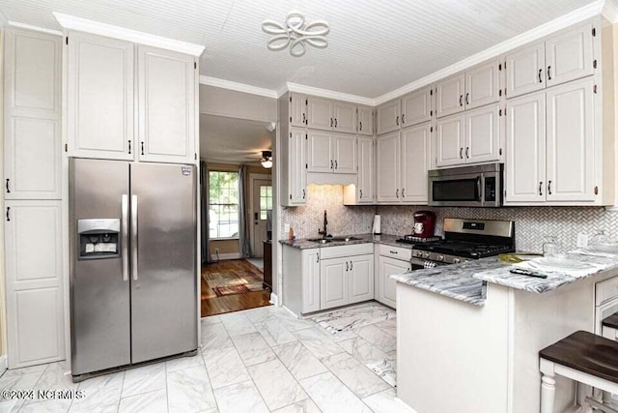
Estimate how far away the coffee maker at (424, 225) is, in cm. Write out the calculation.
Opposite edges: (424, 210), (424, 237)
Real size ≈ 33.9 cm
Size in the image = 237 − 210 = 27 px
Focal length ≈ 310 px
Depth = focal length × real size / size in the image = 310 × 33.9 / 27 = 389.2 cm
